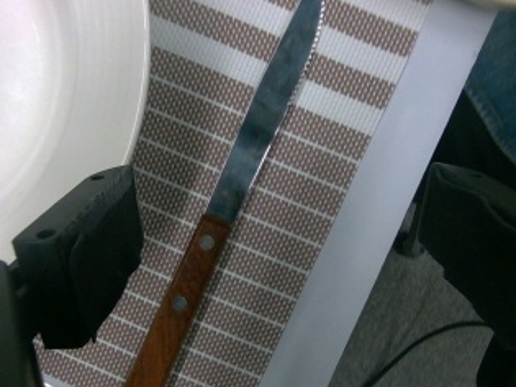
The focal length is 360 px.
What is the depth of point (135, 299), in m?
0.158
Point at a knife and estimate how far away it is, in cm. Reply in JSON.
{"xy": [276, 91], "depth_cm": 14.8}
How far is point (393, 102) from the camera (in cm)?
14.8
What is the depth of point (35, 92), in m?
0.145
